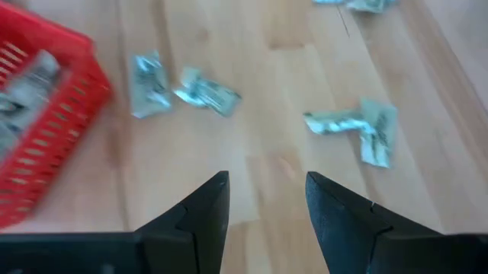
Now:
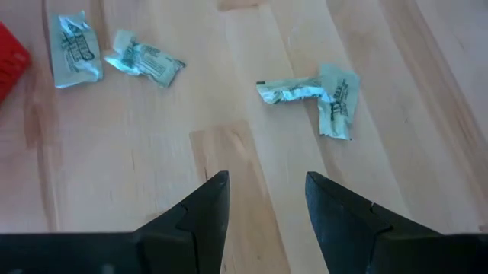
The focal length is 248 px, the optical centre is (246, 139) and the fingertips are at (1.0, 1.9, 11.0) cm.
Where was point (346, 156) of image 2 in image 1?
[387, 182]
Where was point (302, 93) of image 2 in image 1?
[346, 125]
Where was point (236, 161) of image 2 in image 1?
[286, 183]
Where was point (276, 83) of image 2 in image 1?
[323, 116]
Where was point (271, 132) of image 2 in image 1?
[317, 159]
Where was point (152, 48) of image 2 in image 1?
[214, 83]
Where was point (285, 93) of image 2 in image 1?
[331, 125]
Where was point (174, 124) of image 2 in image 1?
[232, 149]
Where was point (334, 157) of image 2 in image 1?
[375, 182]
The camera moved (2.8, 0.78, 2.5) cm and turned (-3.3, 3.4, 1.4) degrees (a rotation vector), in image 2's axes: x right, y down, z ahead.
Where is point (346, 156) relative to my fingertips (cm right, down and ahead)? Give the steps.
In image 1: (387, 182)
Lens distortion: small
With the camera's turn undone = (387, 182) rotated by (3.3, -3.4, -1.4) degrees = (368, 163)
Disparity in x = 368 - 346 = 22 px
Pixels from centre = 368 - 246 = 122 px
Depth = (focal length * move right - pixels from centre * move ahead) / disparity = (248 * 2.8 - 122 * 2.5) / 22 = (694.4 - 305) / 22 = 389.4 / 22 = 17.7 cm
Right of the camera = (x - centre x) * depth / focal length = (346 - 246) * 17.7 / 248 = 7.1 cm
Down from the camera = (y - centre y) * depth / focal length = (156 - 139) * 17.7 / 248 = 1.2 cm
Offset = (right, down, depth) - fingertips = (7.1, 1.2, 17.7) - (1.0, 1.9, 11.0) = (6.1, -0.7, 6.7) cm
Between the fingers? no
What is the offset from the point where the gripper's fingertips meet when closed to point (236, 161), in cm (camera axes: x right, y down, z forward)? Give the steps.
In image 1: (286, 183)
Lens distortion: small
With the camera's turn undone = (286, 183) rotated by (3.3, -3.4, -1.4) degrees = (272, 167)
Disparity in x = 272 - 236 = 36 px
Pixels from centre = 272 - 246 = 26 px
Depth = (focal length * move right - pixels from centre * move ahead) / disparity = (248 * 2.8 - 26 * 2.5) / 36 = (694.4 - 65) / 36 = 629.4 / 36 = 17.5 cm
Right of the camera = (x - centre x) * depth / focal length = (236 - 246) * 17.5 / 248 = -0.7 cm
Down from the camera = (y - centre y) * depth / focal length = (161 - 139) * 17.5 / 248 = 1.6 cm
Offset = (right, down, depth) - fingertips = (-0.7, 1.6, 17.5) - (1.0, 1.9, 11.0) = (-1.7, -0.3, 6.5) cm
Between the fingers? no
